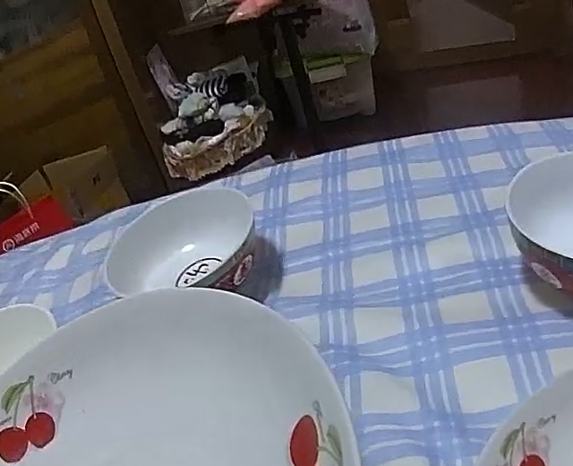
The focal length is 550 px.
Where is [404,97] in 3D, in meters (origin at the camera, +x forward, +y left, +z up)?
(1.811, -0.384, 0.470)

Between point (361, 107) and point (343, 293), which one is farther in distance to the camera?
point (361, 107)

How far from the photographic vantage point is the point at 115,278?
377 millimetres

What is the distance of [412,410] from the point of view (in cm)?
25.2

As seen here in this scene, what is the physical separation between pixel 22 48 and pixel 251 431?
5.143 ft

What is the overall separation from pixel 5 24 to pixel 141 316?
1.553 metres

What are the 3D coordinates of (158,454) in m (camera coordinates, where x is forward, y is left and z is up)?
(0.171, 0.044, -0.072)

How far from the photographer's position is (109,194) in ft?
4.400

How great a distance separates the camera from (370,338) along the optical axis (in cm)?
30.4

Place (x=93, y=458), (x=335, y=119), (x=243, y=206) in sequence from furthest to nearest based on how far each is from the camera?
(x=335, y=119)
(x=243, y=206)
(x=93, y=458)

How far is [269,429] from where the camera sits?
15.4 cm

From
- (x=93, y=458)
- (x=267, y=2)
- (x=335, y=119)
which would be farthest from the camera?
(x=335, y=119)

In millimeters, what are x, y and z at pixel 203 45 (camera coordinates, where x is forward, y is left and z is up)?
(1580, 250, 568)

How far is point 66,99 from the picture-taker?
1456mm

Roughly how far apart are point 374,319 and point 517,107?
152.6cm

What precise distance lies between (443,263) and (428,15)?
2073 mm

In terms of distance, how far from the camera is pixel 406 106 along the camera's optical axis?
68.94 inches

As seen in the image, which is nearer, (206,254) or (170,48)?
(206,254)

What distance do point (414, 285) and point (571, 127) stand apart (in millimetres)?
251

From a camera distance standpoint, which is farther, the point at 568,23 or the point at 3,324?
the point at 568,23

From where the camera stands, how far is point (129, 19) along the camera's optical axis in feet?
4.518

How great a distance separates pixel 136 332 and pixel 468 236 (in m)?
0.241

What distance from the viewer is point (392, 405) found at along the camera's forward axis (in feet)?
0.843
